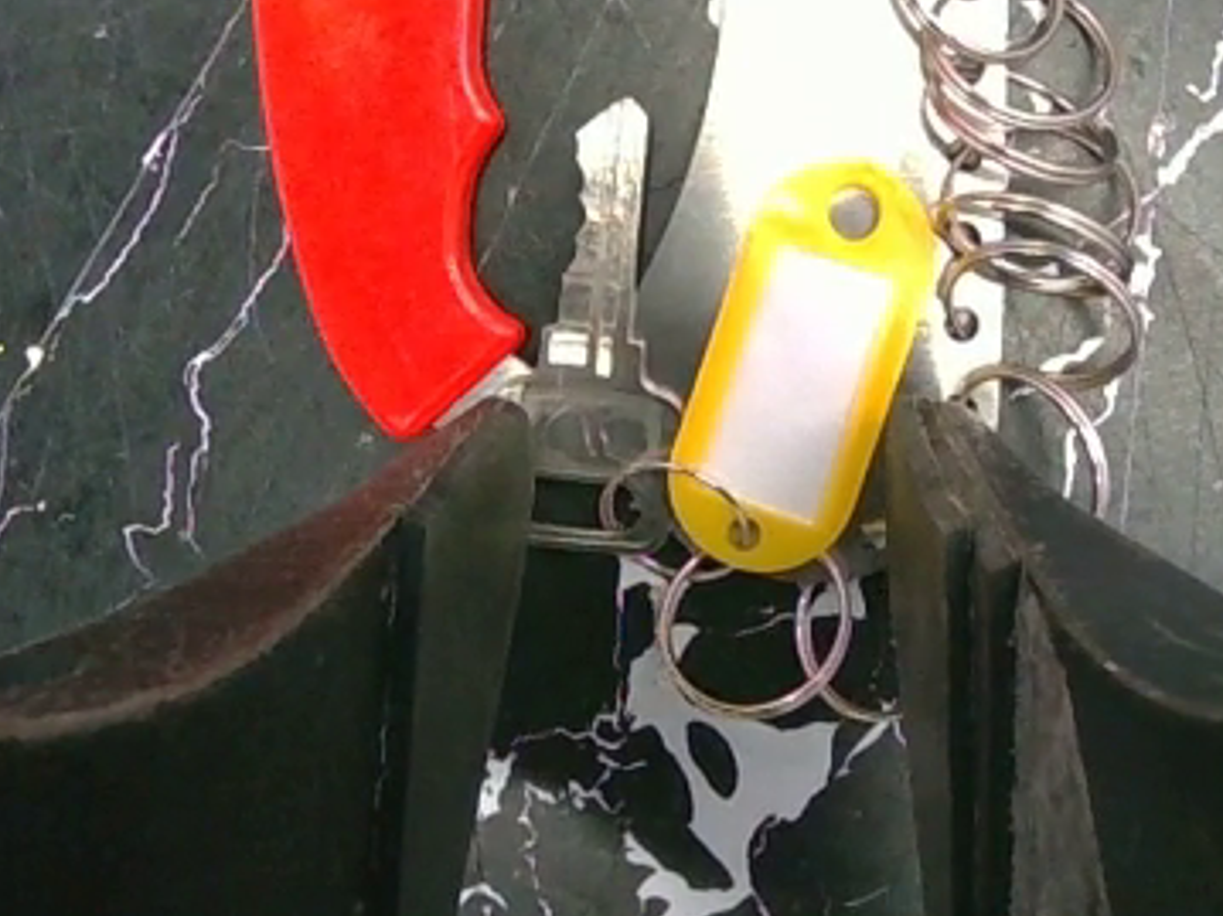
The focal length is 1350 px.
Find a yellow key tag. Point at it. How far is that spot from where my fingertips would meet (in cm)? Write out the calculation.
Where the fingertips would meet: pixel (706, 422), depth ≈ 14.9 cm
Yellow key tag: pixel (832, 274), depth ≈ 15.3 cm
Forward = object depth - fingertip depth = 15.3 - 14.9 = 0.4 cm
Right of the fingertips ≈ 1.4 cm
Down from the fingertips ≈ -1.6 cm
Distance = sqrt(forward^2 + right^2 + down^2) = sqrt(0.4^2 + 1.4^2 + (-1.6)^2) = 2.2 cm
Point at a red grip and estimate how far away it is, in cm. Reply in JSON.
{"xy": [379, 107], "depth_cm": 15.9}
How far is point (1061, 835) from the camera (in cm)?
7.3
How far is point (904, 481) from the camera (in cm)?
13.6
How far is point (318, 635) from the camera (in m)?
0.080
